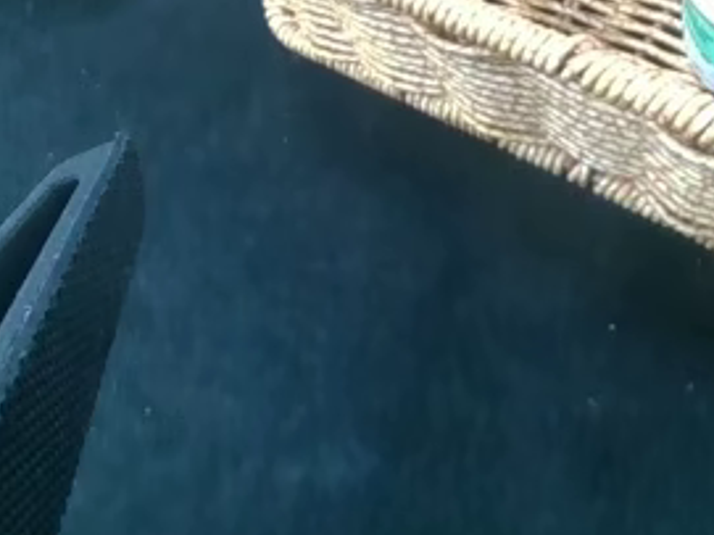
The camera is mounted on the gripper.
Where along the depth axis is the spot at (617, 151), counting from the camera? 20.7 centimetres
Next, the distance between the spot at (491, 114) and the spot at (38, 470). 16.7 centimetres
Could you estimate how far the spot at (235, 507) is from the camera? 23.4 centimetres
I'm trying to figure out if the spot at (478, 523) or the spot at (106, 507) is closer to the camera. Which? the spot at (478, 523)
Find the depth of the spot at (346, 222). 25.2 centimetres
